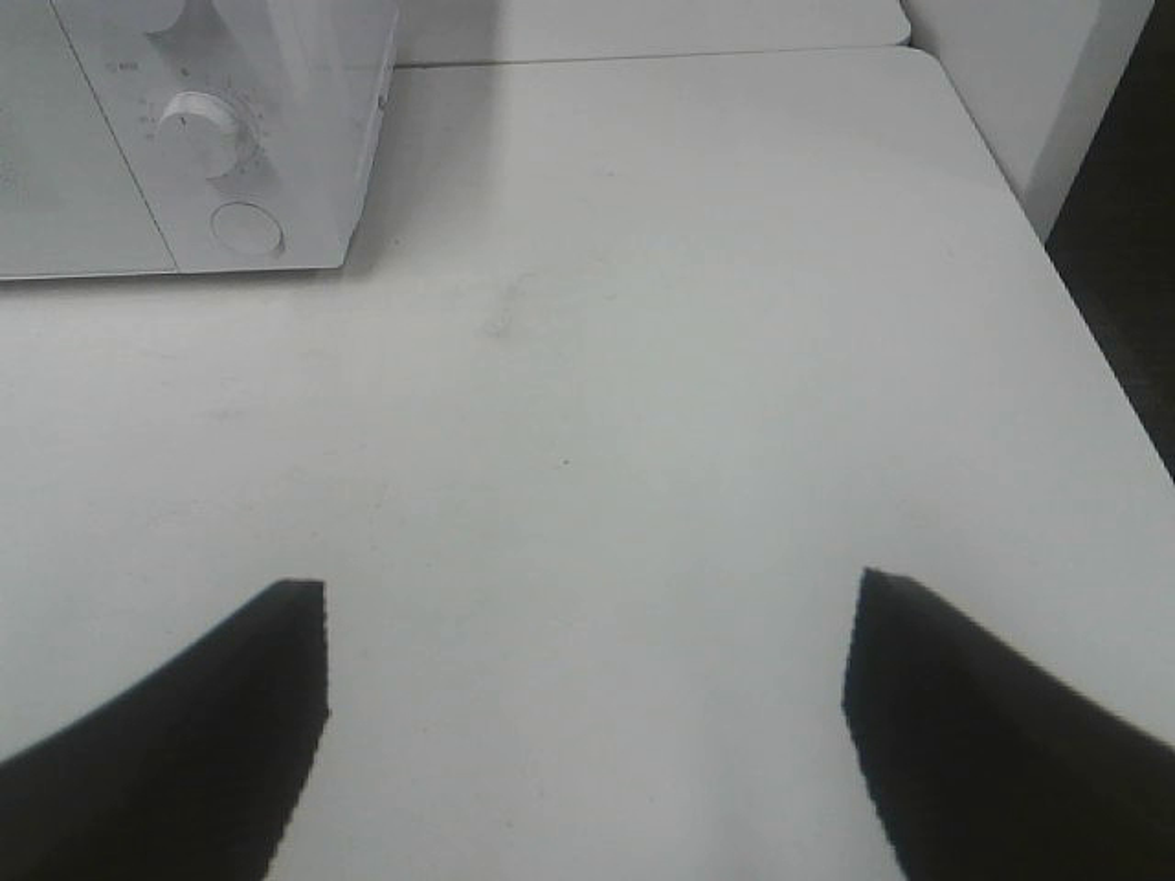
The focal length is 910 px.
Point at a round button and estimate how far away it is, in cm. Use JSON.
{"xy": [246, 228], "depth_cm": 49.6}
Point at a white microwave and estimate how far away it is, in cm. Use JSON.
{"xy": [186, 136], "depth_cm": 43.4}
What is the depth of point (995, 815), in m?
0.08
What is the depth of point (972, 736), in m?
0.09
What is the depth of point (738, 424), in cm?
45.5
